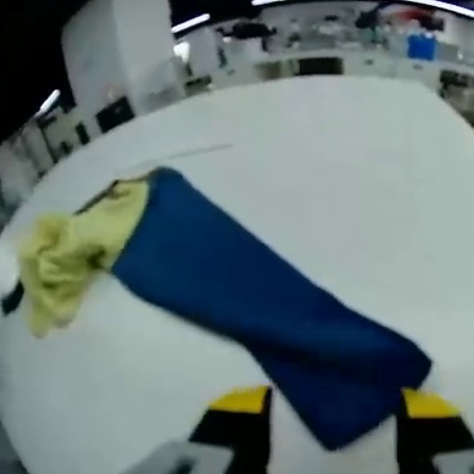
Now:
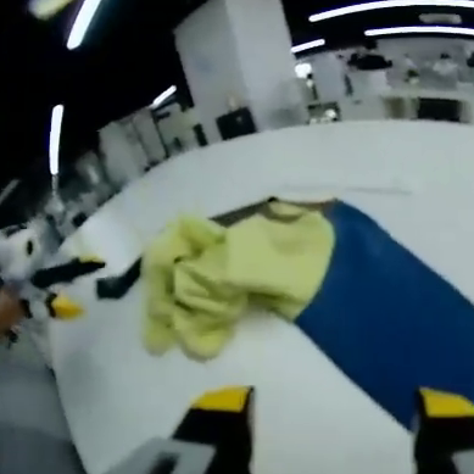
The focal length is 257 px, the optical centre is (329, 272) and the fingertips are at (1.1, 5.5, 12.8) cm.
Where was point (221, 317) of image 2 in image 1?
[70, 285]
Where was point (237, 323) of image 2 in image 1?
[83, 287]
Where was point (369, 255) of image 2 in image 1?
[172, 208]
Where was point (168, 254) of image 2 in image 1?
[33, 246]
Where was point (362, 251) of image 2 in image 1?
[167, 206]
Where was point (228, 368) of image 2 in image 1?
[80, 324]
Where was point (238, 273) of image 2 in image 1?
[74, 245]
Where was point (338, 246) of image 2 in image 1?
[150, 207]
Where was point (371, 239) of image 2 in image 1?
[176, 194]
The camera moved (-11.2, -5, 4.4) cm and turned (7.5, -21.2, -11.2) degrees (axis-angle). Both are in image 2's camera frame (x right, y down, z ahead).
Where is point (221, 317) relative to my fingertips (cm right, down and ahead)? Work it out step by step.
Same point in image 1: (70, 285)
Lens distortion: too large to triangulate
Depth ≈ 23.7 cm
Right of the camera ≈ -10.8 cm
Down from the camera ≈ 4.5 cm
From the fingertips = (right, down, depth) − fingertips = (-10.8, 4.5, 23.7) − (1.1, 5.5, 12.8) = (-11.9, -1.0, 10.9) cm
Between the fingers? no
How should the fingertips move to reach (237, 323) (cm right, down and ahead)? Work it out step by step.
Same point in image 1: (83, 287)
Lens distortion: too large to triangulate
Depth ≈ 24.8 cm
Right of the camera ≈ -9.5 cm
Down from the camera ≈ 5.2 cm
From the fingertips = (right, down, depth) − fingertips = (-9.5, 5.2, 24.8) − (1.1, 5.5, 12.8) = (-10.6, -0.3, 12.0) cm
Between the fingers? no
